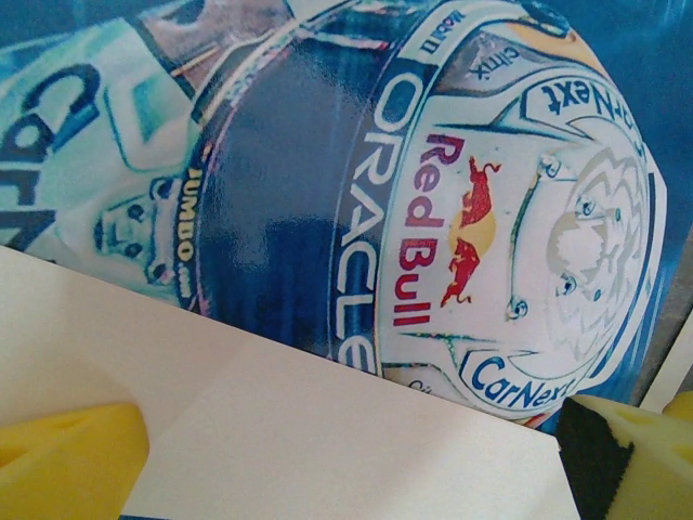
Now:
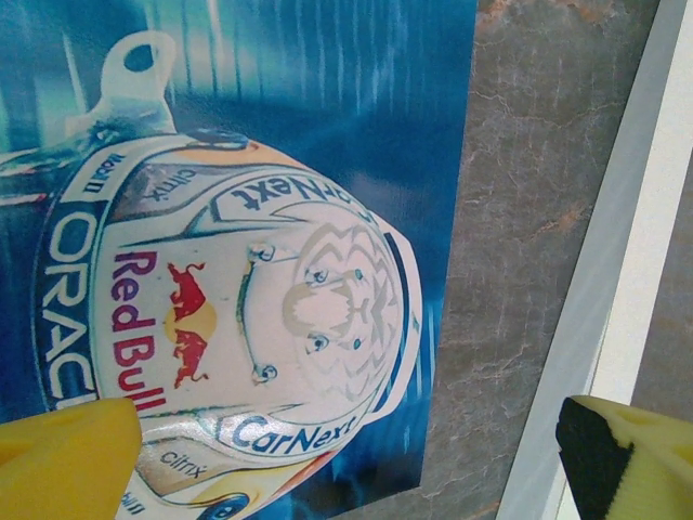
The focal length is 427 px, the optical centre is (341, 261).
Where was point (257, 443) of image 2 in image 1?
[490, 388]
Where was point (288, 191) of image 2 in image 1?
[587, 99]
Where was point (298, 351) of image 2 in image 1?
[549, 290]
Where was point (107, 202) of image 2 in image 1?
[437, 67]
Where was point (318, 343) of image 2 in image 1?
[567, 286]
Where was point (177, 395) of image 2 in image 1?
[440, 316]
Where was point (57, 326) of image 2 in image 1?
[360, 206]
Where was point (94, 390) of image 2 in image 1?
[373, 291]
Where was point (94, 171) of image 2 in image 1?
[435, 27]
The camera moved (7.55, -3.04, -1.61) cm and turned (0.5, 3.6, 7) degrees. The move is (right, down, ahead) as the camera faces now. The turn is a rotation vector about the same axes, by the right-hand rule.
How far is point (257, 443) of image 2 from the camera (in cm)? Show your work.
In image 1: (490, 388)
Lens distortion: small
Without the rotation = (490, 388) rotated by (-0.5, -3.6, -7) degrees = (475, 372)
Disparity in x = 475 − 257 = 218 px
Pixels from centre = 475 − 341 = 134 px
Depth = (focal length × move right − pixels from centre × move ahead) ÷ disparity = (427 × 7.55 − 134 × (-1.61)) ÷ 218 = (3223.85 − (-215.74)) ÷ 218 = 3439.59 ÷ 218 = 15.8 cm
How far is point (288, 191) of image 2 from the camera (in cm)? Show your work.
In image 1: (587, 99)
Lens distortion: small
Without the rotation = (587, 99) rotated by (-0.5, -3.6, -7) degrees = (531, 82)
Disparity in x = 531 − 288 = 243 px
Pixels from centre = 531 − 341 = 190 px
Depth = (focal length × move right − pixels from centre × move ahead) ÷ disparity = (427 × 7.55 − 190 × (-1.61)) ÷ 243 = (3223.85 − (-305.9)) ÷ 243 = 3529.75 ÷ 243 = 14.5 cm
